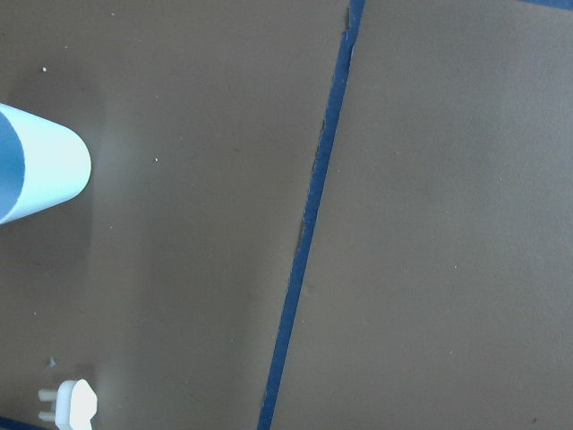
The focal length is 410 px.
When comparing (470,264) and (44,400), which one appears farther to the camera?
(44,400)

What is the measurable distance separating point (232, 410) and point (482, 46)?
0.320 meters

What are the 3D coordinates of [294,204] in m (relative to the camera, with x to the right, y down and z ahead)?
(0.005, -0.006, 0.299)

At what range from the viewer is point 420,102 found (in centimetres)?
28.4

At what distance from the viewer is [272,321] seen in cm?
31.0

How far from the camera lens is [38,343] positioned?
32.8 cm

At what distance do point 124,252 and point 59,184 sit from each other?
0.073 m

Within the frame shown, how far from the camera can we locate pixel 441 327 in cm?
30.0

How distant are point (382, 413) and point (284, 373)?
0.080 metres

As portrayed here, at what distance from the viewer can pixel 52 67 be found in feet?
0.996

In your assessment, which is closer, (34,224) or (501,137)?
(501,137)

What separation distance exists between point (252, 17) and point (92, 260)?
21.5 cm

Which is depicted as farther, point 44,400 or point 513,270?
point 44,400

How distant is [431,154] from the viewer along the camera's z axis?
0.287 metres

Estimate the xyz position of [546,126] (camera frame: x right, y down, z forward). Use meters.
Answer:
(0.176, -0.059, 0.278)

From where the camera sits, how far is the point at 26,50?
0.996ft

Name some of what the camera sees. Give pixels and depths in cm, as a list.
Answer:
- white plug (72, 402): 30.4 cm

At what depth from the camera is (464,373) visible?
30.2 centimetres
